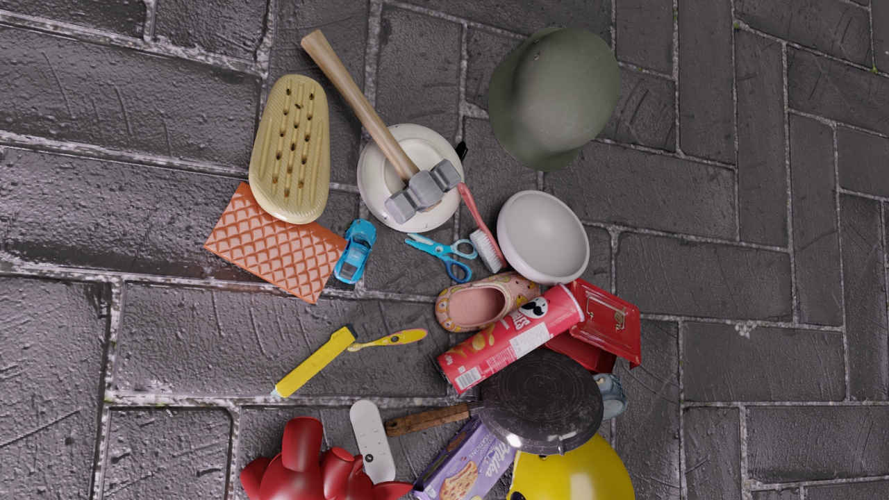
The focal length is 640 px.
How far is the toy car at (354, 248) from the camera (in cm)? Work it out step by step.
Edges: (366, 220), (343, 282)
True size parallel to the image plane ≈ 10.3 cm
Apparent size = √((366 − 343)² + (282 − 220)²) = 66 px
Depth = focal length × true size ÷ apparent size = 640 × 10.3 ÷ 66 = 99.9 cm
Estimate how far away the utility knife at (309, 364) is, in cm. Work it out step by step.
Edges: (273, 396), (353, 328)
True size parallel to the image plane ≈ 15.7 cm
Apparent size = √((353 − 273)² + (396 − 328)²) = 105 px
Depth = focal length × true size ÷ apparent size = 640 × 15.7 ÷ 105 = 95.7 cm
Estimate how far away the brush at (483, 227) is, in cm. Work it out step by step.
Edges: (459, 182), (504, 268)
True size parallel to the image plane ≈ 16.0 cm
Apparent size = √((504 − 459)² + (268 − 182)²) = 97 px
Depth = focal length × true size ÷ apparent size = 640 × 16.0 ÷ 97 = 105.6 cm
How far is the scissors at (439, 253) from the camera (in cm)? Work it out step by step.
Edges: (407, 233), (468, 281)
True size parallel to the image plane ≈ 12.9 cm
Apparent size = √((468 − 407)² + (281 − 233)²) = 78 px
Depth = focal length × true size ÷ apparent size = 640 × 12.9 ÷ 78 = 105.8 cm
